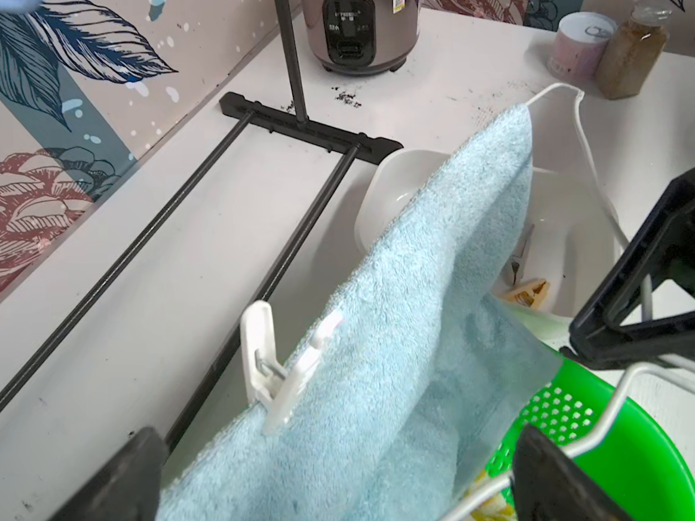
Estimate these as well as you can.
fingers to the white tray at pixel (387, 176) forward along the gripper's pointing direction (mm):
381
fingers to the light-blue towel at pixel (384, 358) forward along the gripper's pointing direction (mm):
87
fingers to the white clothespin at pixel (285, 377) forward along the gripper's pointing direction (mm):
57
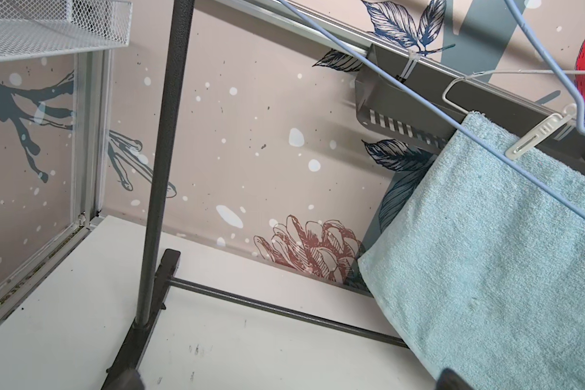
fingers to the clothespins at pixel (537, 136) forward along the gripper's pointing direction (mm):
269
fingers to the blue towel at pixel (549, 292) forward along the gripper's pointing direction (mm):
227
